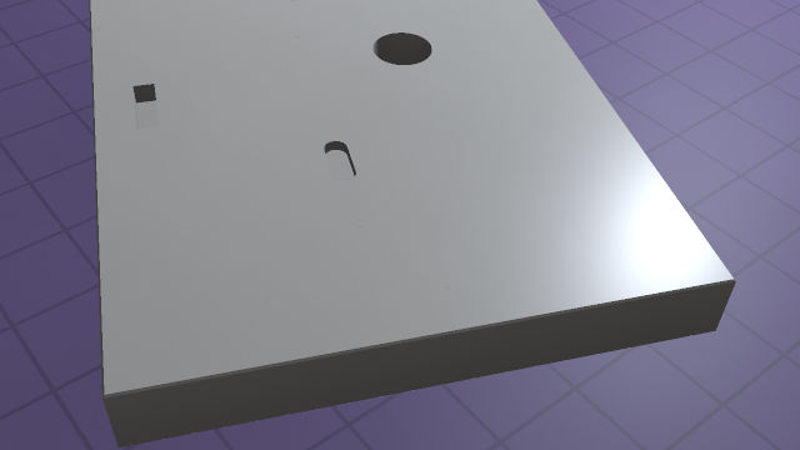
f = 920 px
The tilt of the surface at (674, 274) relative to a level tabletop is 0 deg.
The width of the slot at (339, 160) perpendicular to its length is 0.7 cm.
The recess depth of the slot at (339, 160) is 0.3 cm.
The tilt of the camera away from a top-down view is 46 deg.
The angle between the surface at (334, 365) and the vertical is 0 deg.
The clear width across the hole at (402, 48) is 1.9 cm.
